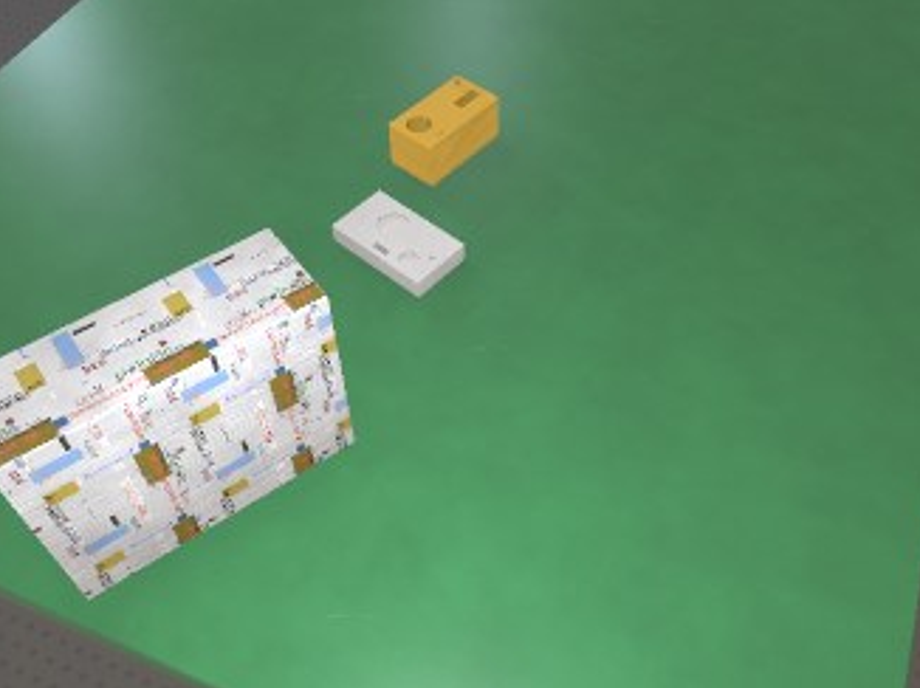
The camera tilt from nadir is 38°.
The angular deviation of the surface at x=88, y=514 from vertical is 0°.
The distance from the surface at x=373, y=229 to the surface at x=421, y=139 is 11 cm.
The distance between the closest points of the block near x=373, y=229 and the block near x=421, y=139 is 6 cm.
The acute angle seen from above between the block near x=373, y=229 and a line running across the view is 42°.
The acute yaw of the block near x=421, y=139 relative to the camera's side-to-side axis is 49°.
